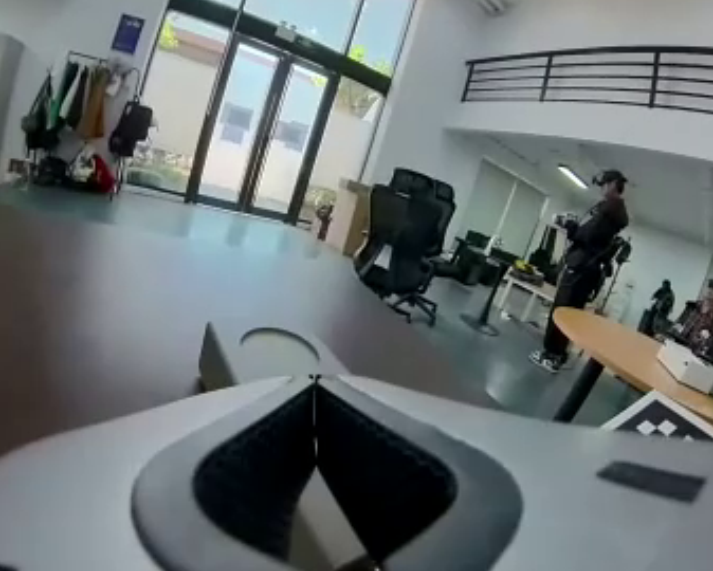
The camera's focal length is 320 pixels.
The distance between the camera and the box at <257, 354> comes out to 1.0 feet.
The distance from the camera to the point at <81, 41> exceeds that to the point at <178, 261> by 5.0 feet.
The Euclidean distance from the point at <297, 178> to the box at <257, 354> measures 15.3 feet.
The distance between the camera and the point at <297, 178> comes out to 15.0 feet.
